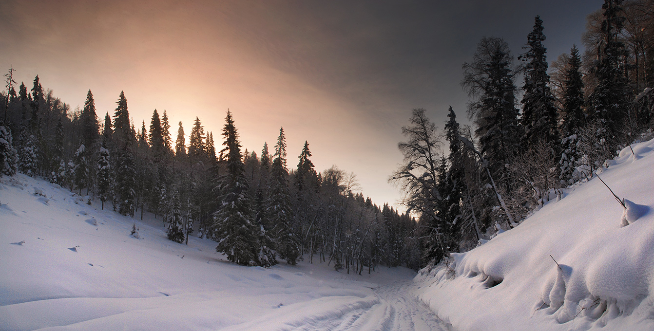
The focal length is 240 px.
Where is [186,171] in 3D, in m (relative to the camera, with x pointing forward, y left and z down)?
(34.38, 19.71, 0.79)

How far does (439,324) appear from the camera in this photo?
28.3 feet

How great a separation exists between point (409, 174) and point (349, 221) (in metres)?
22.1

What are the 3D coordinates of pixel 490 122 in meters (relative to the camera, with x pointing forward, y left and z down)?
(16.86, -11.25, -2.98)

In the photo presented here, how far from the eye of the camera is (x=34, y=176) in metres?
35.7

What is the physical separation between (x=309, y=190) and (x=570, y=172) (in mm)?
32315

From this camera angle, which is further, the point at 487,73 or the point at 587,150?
the point at 487,73

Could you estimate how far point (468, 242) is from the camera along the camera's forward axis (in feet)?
61.5

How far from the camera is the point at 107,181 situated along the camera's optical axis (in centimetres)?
3403

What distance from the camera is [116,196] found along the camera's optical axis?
3912cm

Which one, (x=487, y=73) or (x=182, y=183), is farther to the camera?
(x=182, y=183)

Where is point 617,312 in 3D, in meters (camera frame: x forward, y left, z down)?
(3.47, -4.13, 2.09)

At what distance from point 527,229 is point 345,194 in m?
28.1

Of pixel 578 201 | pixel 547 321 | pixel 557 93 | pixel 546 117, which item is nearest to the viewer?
pixel 547 321

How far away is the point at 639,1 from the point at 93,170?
6954 centimetres

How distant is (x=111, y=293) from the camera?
19.8 ft

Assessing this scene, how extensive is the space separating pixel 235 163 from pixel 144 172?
29.7 metres

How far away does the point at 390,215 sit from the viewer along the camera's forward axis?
6312 cm

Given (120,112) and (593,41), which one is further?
(120,112)

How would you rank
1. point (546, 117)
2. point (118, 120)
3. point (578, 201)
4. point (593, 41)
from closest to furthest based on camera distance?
point (578, 201)
point (546, 117)
point (593, 41)
point (118, 120)

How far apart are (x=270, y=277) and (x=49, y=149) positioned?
5508cm

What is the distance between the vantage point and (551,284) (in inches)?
189

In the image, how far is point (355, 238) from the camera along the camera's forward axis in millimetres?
37094
